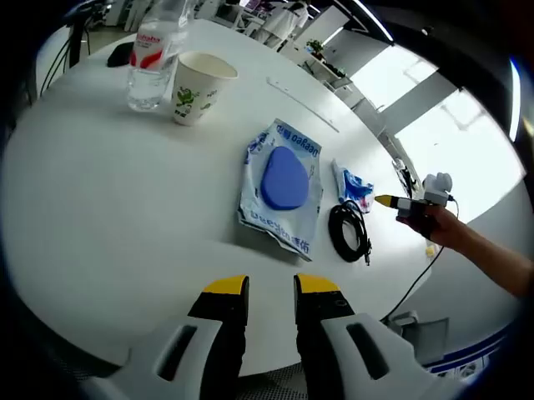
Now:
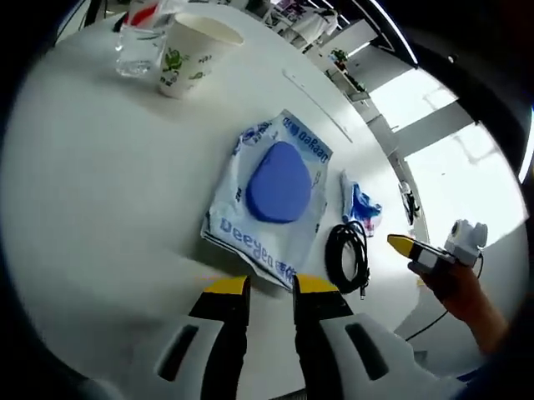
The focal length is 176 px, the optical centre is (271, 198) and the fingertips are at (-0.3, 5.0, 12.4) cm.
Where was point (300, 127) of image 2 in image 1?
[291, 131]
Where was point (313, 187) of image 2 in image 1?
[310, 178]
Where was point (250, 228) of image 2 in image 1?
[269, 216]
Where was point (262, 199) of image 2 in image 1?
[273, 194]
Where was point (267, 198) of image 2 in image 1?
[277, 192]
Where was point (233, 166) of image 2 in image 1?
[248, 172]
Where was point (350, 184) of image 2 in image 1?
[341, 170]
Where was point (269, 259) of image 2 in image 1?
[286, 235]
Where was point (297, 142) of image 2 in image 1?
[291, 143]
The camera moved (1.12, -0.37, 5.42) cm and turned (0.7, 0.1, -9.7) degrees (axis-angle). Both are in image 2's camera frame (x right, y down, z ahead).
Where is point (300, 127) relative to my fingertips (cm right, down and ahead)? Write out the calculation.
Same point in image 1: (291, 131)
Lens distortion: small
With the camera's turn undone = (291, 131) rotated by (-0.7, -0.1, 9.7) degrees = (301, 138)
Disparity in y = 138 - 127 = 11 px
Pixels from centre = 138 - 198 = -60 px
Depth = (focal length * move down - pixels from centre * move ahead) / disparity = (176 * (-0.37) - (-60) * 5.42) / 11 = (-65.12 - (-325.2)) / 11 = 260.08 / 11 = 23.6 cm
Right of the camera ≈ 4.2 cm
Down from the camera ≈ -10.3 cm
Offset = (right, down, depth) - fingertips = (4.2, -10.3, 23.6) - (-0.3, 5.0, 12.4) = (4.5, -15.3, 11.2) cm
Between the fingers? no
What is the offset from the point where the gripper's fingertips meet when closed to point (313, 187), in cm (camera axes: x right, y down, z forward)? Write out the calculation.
Same point in image 1: (310, 178)
Lens distortion: small
With the camera's turn undone = (310, 178) rotated by (-0.7, -0.1, 9.7) degrees = (312, 187)
Disparity in x = 312 - 313 = -1 px, too small to triangulate
Depth ≈ 22.5 cm
Right of the camera = (x - centre x) * depth / focal length = (313 - 271) * 22.5 / 176 = 5.4 cm
Down from the camera = (y - centre y) * depth / focal length = (187 - 198) * 22.5 / 176 = -1.4 cm
Offset = (right, down, depth) - fingertips = (5.4, -1.4, 22.5) - (-0.3, 5.0, 12.4) = (5.7, -6.4, 10.1) cm
Between the fingers? no
